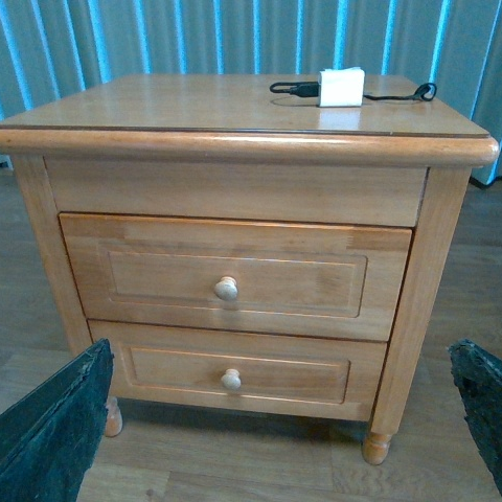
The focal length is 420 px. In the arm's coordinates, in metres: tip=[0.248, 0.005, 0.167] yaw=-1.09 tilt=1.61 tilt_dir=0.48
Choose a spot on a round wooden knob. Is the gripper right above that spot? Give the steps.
Round wooden knob: pixel (227, 290)
Spot straight below the gripper: below the picture
Error right in the picture ≈ -0.029 m
Error up in the picture ≈ 0.304 m
Picture right, in the arm's axes = (cos(yaw), sin(yaw)) = (cos(-1.09), sin(-1.09)) = (0.462, -0.887)
Picture up, in the arm's axes = (-sin(yaw), cos(yaw)) = (0.887, 0.462)
Move = error right × picture right + error up × picture up = -0.029 × (0.462, -0.887) + 0.304 × (0.887, 0.462) = (0.256, 0.166) m
Goal = tip + move = (0.248, 0.005) + (0.256, 0.166) = (0.504, 0.171) m
Length of the move = √(0.256² + 0.166²) = 0.305 m
Lined up (within 0.02 m)? 0.305 ≥ 0.02, so no
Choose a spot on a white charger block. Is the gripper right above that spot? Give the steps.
White charger block: pixel (342, 86)
Spot straight below the gripper: below the picture
Error right in the picture ≈ 0.104 m
Error up in the picture ≈ 0.418 m
Picture right, in the arm's axes = (cos(yaw), sin(yaw)) = (cos(-1.09), sin(-1.09)) = (0.462, -0.887)
Picture up, in the arm's axes = (-sin(yaw), cos(yaw)) = (0.887, 0.462)
Move = error right × picture right + error up × picture up = 0.104 × (0.462, -0.887) + 0.418 × (0.887, 0.462) = (0.419, 0.101) m
Goal = tip + move = (0.248, 0.005) + (0.419, 0.101) = (0.667, 0.106) m
Length of the move = √(0.419² + 0.101²) = 0.431 m
Lined up (within 0.02 m)? 0.431 ≥ 0.02, so no
